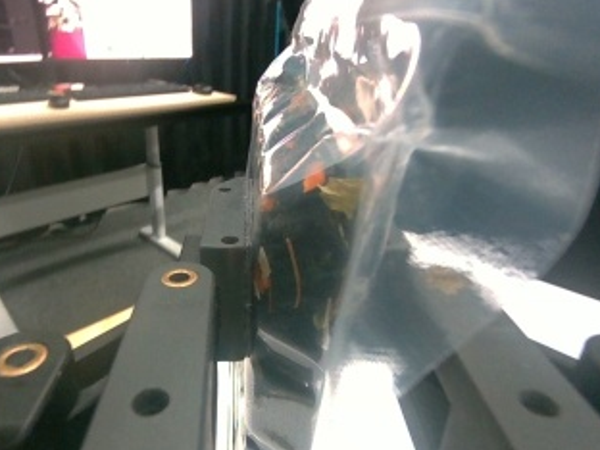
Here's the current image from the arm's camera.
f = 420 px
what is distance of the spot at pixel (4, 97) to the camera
Around 1.179 m.
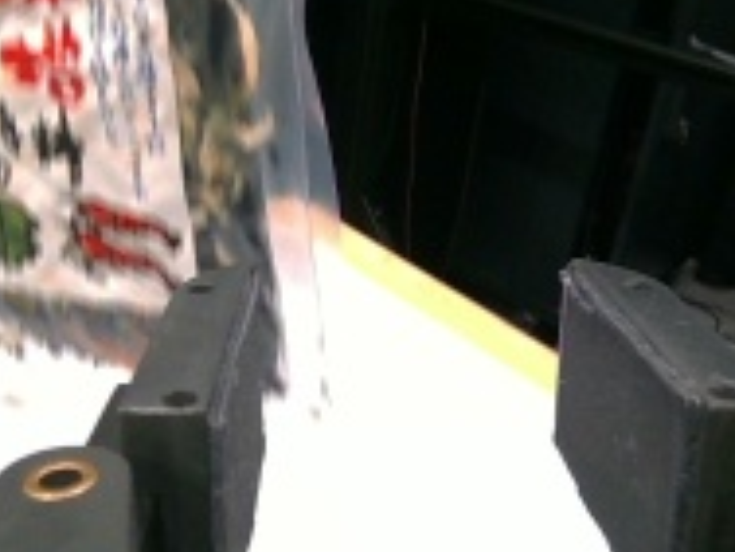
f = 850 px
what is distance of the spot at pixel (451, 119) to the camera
Around 1.753 m.
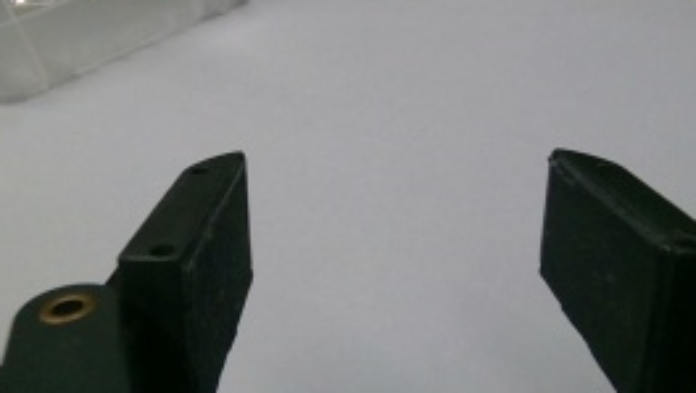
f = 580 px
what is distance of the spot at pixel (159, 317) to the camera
Around 0.071 m.
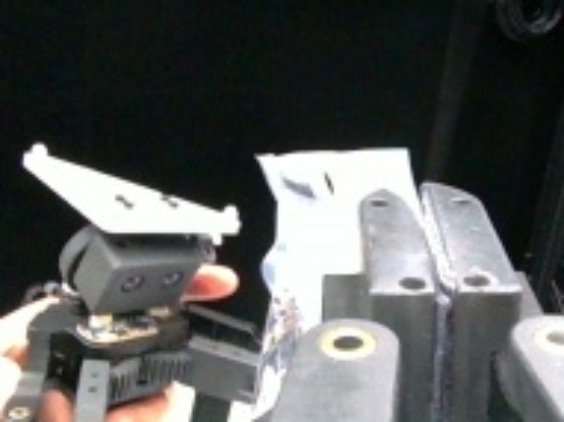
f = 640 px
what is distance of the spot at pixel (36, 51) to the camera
Around 1.077 m.
